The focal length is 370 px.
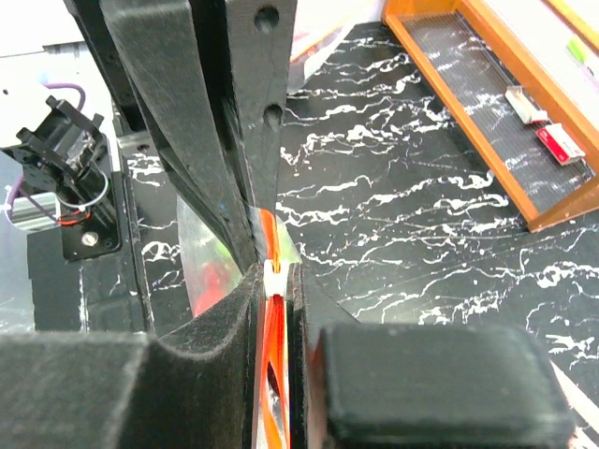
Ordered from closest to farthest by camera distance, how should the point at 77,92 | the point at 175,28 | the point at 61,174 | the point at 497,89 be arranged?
1. the point at 175,28
2. the point at 61,174
3. the point at 77,92
4. the point at 497,89

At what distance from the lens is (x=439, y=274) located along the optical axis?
1.618 feet

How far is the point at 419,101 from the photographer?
0.635 m

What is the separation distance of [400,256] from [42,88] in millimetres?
455

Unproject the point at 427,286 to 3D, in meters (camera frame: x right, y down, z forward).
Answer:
(0.167, 0.077, 0.484)

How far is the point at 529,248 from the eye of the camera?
0.523 metres

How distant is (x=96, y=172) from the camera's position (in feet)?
1.529

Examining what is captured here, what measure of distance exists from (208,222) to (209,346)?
111 millimetres

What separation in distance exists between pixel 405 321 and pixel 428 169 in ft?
0.799

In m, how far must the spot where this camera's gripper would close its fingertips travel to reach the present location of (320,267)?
0.340

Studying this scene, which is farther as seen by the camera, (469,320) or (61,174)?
(469,320)

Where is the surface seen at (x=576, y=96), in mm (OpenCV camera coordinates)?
(341, -162, 450)

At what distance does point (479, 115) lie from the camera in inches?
24.79

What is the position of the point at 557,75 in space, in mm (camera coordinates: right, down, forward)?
(328, -195, 465)

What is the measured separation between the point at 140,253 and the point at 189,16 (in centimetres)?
42.4

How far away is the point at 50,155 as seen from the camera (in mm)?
373

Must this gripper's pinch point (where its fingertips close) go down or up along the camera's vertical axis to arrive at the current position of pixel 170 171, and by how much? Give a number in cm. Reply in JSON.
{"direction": "up", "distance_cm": 4.3}

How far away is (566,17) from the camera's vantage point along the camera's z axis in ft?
1.687

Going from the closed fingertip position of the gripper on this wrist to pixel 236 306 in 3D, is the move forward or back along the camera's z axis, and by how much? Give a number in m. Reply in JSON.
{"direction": "back", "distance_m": 0.055}

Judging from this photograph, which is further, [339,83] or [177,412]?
[339,83]

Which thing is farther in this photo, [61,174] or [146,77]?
[61,174]

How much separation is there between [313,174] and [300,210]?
0.064 metres

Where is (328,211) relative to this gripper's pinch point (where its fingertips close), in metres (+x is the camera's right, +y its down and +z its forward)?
(0.049, -0.040, 0.374)

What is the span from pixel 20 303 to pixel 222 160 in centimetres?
44.4

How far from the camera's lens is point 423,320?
46.4 cm

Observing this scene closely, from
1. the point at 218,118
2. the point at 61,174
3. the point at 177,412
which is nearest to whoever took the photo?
the point at 177,412

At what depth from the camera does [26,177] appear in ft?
1.320
